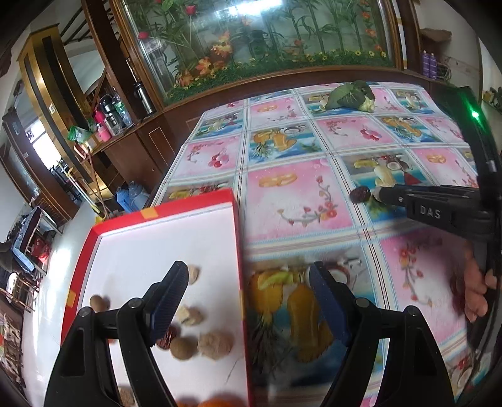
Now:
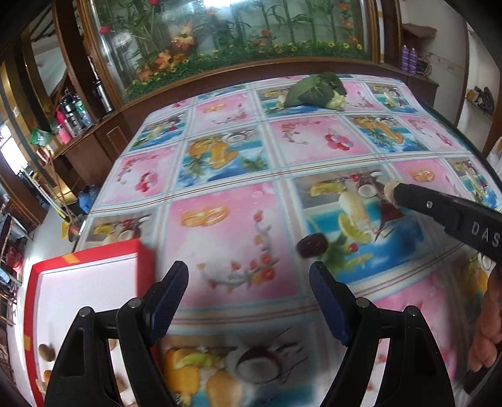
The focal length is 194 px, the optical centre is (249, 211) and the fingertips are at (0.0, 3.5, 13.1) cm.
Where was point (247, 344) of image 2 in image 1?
[321, 261]
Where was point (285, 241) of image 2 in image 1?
[341, 194]
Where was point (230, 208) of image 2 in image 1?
[298, 175]
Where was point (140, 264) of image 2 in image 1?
[234, 211]
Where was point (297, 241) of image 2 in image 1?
[349, 193]
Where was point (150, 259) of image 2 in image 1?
[237, 209]
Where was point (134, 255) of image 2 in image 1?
[228, 204]
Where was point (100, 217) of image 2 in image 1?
[175, 185]
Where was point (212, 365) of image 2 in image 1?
[294, 280]
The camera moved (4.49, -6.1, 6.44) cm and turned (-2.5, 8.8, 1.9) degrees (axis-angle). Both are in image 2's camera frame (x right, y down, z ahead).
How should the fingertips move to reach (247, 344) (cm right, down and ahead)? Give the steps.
Same point in image 1: (321, 261)
Lens distortion: too large to triangulate
Estimated depth ≈ 11.9 cm
Right of the camera ≈ -0.1 cm
Down from the camera ≈ 9.9 cm
From the fingertips = (right, down, depth) - fingertips = (-0.1, 9.9, 11.9) - (0.0, 3.5, 13.1) = (-0.1, 6.4, -1.2) cm
If I closed now, would that point be between the fingertips? no
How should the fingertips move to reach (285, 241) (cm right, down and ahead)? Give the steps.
Same point in image 1: (341, 194)
Lens distortion: small
Without the rotation = (341, 194) rotated by (2.5, -8.8, -1.9) degrees = (306, 184)
Shift in y = 184 - 241 = -57 px
Pixels from centre = 184 - 211 = -27 px
Depth = (focal length × move down - pixels from centre × move ahead) / shift = (194 × (-6.1) - (-27) × 6.44) / (-57) = (-1183.4 - (-173.88)) / (-57) = -1009.52 / (-57) = 17.7 cm
Right of the camera = (x - centre x) × depth / focal length = (285 - 249) × 17.7 / 194 = 3.3 cm
Down from the camera = (y - centre y) × depth / focal length = (241 - 211) × 17.7 / 194 = 2.7 cm
From the fingertips = (right, down, depth) - fingertips = (3.3, 2.7, 17.7) - (0.0, 3.5, 13.1) = (3.3, -0.8, 4.6) cm
If I closed now, would that point be between the fingertips? no
